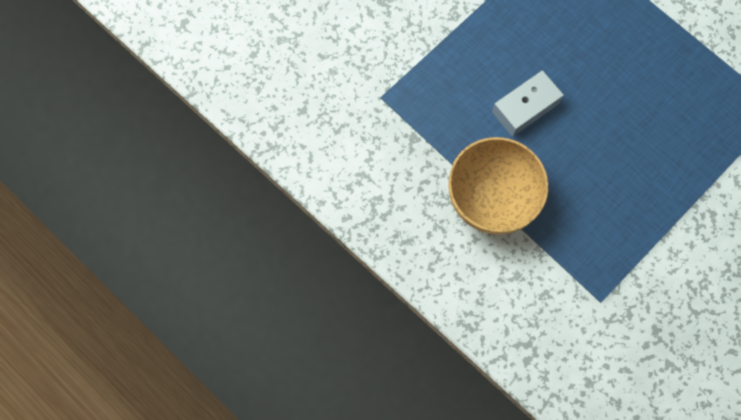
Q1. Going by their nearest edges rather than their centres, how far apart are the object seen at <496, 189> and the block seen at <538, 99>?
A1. 3 cm.

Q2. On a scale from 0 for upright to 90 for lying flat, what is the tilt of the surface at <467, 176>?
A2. 48°.

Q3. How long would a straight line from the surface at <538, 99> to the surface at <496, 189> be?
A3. 11 cm.

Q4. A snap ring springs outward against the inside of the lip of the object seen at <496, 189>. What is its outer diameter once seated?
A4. 10 cm.

